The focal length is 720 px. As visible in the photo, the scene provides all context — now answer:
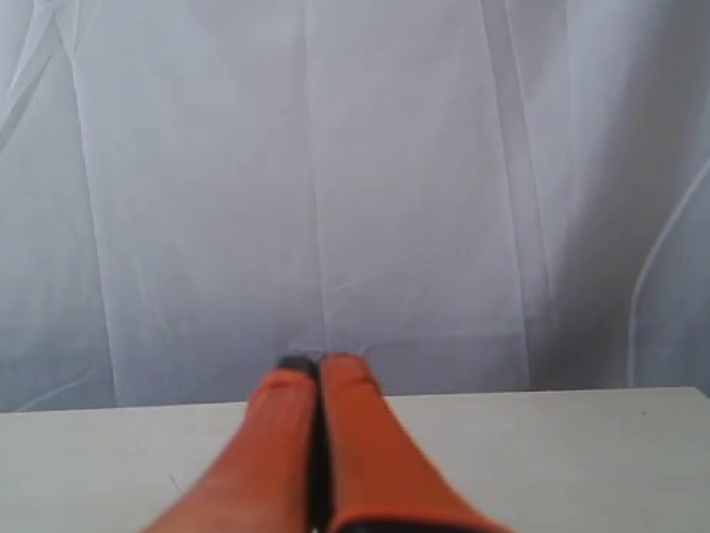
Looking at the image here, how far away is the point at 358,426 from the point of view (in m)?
0.094

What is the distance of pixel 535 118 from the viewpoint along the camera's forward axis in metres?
0.731

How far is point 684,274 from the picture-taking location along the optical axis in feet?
2.610

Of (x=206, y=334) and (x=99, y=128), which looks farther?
(x=206, y=334)

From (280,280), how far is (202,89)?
0.717 feet

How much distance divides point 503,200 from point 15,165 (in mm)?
510

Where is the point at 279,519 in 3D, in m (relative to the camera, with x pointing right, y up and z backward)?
(-0.007, -0.025, -0.073)

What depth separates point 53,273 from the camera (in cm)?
78.6

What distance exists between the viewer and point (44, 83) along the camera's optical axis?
71.3 cm

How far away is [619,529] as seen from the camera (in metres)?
0.524

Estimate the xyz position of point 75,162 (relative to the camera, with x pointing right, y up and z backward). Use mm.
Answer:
(-291, 108, -742)

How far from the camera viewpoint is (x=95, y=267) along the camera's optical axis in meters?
0.783

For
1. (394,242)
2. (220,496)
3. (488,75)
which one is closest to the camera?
(220,496)

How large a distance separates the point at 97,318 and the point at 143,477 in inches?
10.44

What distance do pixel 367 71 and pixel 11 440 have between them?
0.478m

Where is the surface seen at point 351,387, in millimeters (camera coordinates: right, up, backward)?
(-1, -17, -105)

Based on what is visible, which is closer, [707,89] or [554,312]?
[707,89]

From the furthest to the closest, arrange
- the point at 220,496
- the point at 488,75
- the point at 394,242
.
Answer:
the point at 394,242
the point at 488,75
the point at 220,496

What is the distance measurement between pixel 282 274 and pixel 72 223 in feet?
0.756

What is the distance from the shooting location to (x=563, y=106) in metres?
0.728

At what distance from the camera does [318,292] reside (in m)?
0.790

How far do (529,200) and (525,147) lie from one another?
0.056 metres

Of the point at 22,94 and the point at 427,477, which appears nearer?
the point at 427,477
